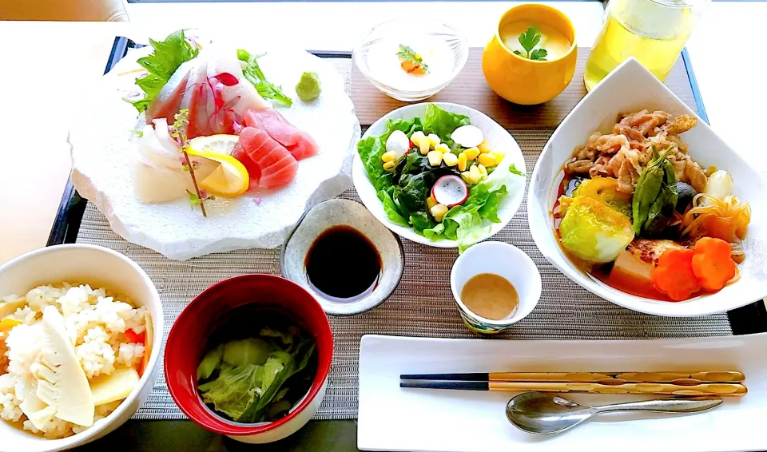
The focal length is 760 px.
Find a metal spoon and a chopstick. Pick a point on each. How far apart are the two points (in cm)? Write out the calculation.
Metal spoon: pixel (574, 413), depth ≈ 46.7 cm
Chopstick: pixel (584, 386), depth ≈ 47.4 cm
Difference in the image plane ≈ 1.7 cm
Depth difference = 47.4 - 46.7 = 0.7 cm
Total distance = √(difference in the image plane² + depth difference²) = √(1.7² + 0.7²) = 1.8 cm
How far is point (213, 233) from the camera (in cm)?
51.2
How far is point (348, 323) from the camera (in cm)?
50.6
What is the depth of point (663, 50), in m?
0.574
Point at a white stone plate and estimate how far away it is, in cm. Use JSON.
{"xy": [225, 216], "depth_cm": 52.2}
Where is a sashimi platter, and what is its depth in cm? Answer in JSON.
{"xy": [213, 143], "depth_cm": 53.5}
